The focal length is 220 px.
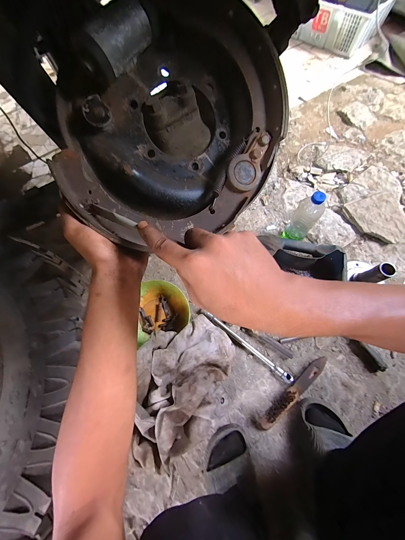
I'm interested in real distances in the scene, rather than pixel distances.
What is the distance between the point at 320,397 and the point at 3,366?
724 mm

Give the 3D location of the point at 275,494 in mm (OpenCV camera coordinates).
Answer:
(166, 509, 493)

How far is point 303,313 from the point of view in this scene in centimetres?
18.5

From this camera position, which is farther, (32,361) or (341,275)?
(341,275)

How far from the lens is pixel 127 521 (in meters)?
0.501

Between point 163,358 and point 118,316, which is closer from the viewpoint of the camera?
point 118,316

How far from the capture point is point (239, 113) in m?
0.283

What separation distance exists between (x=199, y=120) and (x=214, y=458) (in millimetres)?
654

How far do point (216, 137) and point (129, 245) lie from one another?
18.5 centimetres

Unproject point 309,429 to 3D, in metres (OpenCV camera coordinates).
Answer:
(0.242, 0.360, 0.491)

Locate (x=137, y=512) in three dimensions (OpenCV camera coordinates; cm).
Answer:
(-15.0, 55.8, 50.1)

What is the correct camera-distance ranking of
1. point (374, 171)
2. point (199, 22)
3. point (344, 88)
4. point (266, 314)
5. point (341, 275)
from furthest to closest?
point (344, 88), point (374, 171), point (341, 275), point (199, 22), point (266, 314)

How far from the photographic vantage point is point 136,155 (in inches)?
10.59

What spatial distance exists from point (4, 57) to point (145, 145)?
0.491ft

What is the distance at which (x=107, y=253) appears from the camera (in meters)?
0.246

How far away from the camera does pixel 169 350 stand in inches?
19.68

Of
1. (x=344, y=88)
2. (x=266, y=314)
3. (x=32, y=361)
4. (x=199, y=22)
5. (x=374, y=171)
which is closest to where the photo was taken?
(x=266, y=314)

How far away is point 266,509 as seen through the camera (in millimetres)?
482

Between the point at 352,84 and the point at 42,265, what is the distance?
4.697ft

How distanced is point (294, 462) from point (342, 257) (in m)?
0.532

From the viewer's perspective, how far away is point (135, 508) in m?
0.504

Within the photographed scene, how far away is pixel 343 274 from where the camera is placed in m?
0.616

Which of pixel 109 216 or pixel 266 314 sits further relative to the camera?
pixel 109 216
